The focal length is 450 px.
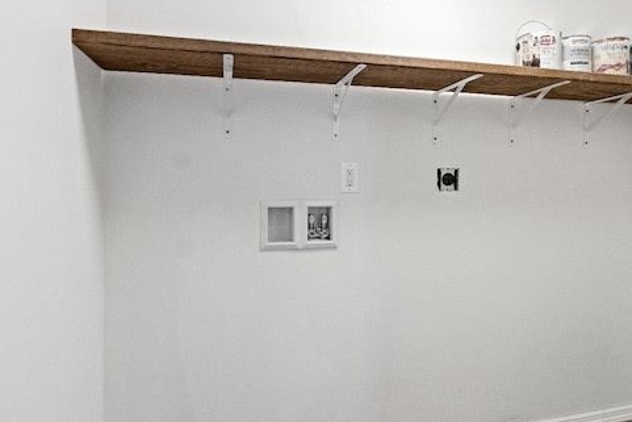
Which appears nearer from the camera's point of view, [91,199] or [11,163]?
[11,163]

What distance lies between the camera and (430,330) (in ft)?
6.55

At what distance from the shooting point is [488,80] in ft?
6.00

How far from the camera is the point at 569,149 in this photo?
7.24ft

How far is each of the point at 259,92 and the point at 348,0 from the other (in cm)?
56

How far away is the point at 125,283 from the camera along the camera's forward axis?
1.70m

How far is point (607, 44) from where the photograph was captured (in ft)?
6.58

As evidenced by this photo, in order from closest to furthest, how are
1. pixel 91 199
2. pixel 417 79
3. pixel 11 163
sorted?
1. pixel 11 163
2. pixel 91 199
3. pixel 417 79

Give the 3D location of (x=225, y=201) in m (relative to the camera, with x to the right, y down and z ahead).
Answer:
(-0.35, -0.03, 1.79)

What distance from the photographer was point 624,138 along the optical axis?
230 centimetres

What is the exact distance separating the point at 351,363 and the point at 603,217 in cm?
150

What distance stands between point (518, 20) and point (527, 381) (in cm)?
173

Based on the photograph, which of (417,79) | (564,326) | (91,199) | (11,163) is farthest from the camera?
(564,326)

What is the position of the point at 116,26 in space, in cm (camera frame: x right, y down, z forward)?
(-72, -66, 171)

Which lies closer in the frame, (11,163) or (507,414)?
(11,163)

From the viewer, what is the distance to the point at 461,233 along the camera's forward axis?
2046 mm

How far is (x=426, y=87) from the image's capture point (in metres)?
1.92

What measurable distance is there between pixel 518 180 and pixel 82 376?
1936 millimetres

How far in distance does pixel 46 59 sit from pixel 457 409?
202 cm

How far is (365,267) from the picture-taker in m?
1.93

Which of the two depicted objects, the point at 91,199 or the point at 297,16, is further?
the point at 297,16

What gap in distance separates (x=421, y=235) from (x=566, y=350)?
1.00 metres

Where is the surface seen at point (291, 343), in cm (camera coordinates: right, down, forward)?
(-10, 54, 184)
